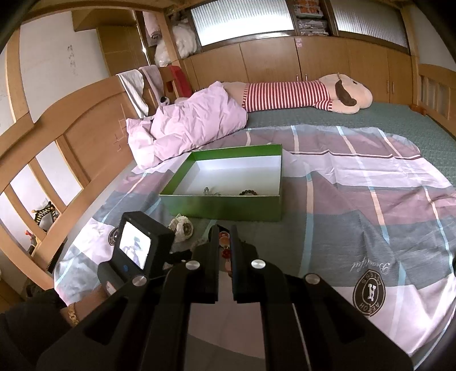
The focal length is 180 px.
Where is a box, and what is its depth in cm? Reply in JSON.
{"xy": [228, 171], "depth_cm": 51.9}
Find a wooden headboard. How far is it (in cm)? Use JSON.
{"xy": [86, 123], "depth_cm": 50.1}
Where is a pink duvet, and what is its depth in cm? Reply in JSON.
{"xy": [181, 126], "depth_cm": 68.1}
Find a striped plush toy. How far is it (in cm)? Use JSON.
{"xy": [338, 93], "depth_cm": 70.3}
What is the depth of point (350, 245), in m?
0.243
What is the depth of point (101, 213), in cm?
52.4
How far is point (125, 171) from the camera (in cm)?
71.4
